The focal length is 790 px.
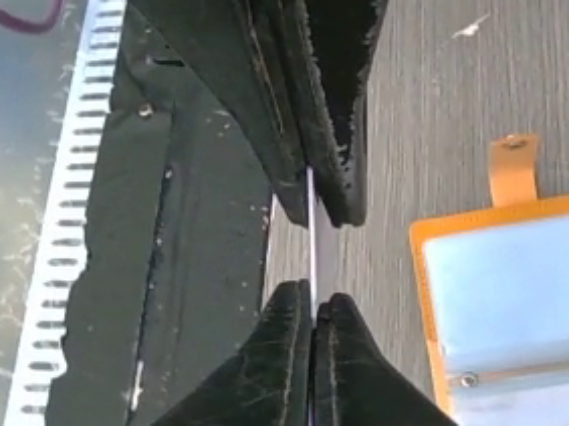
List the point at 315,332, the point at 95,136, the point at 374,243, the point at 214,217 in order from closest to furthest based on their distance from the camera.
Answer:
the point at 315,332 < the point at 374,243 < the point at 214,217 < the point at 95,136

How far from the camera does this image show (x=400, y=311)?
0.375 m

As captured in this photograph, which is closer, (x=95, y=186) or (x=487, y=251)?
(x=487, y=251)

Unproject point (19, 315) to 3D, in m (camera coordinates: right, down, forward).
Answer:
(-0.139, 0.054, 0.422)

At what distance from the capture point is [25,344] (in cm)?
41.6

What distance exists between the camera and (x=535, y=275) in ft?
1.168

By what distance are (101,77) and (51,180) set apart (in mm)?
67

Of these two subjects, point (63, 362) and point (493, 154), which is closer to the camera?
point (493, 154)

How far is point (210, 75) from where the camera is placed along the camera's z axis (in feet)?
0.387

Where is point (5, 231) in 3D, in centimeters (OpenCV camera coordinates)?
(-15.3, 1.0, 44.2)

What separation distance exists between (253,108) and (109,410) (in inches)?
11.87

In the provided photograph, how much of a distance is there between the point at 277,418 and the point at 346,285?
304mm

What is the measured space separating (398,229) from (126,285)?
0.468ft

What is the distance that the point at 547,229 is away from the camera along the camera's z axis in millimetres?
362

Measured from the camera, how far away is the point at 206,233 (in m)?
0.413

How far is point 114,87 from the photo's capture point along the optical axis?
0.455 metres

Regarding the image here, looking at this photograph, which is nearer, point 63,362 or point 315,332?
point 315,332

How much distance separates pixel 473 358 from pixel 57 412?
0.205 metres

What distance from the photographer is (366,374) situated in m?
0.099

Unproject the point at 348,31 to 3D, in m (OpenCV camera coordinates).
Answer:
(0.009, -0.025, 0.110)

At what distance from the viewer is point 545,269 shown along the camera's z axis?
356 millimetres

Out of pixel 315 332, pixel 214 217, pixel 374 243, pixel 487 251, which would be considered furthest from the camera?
pixel 214 217

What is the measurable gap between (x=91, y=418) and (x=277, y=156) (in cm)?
29.6
